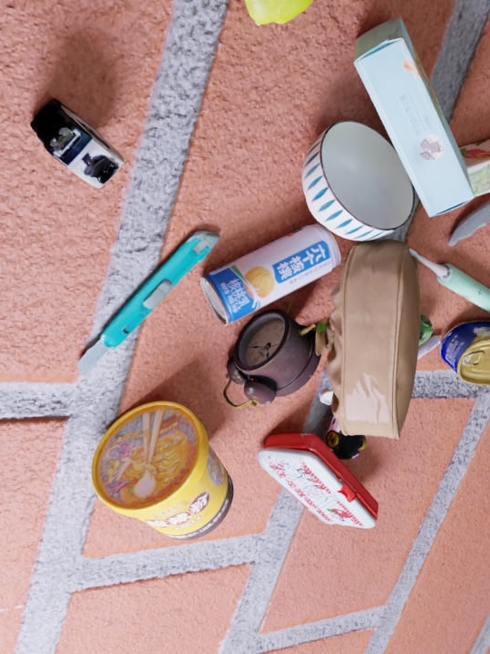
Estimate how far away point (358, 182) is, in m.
0.779
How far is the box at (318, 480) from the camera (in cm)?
102.0
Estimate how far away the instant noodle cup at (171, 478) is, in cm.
85.3
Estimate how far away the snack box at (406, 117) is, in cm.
79.2
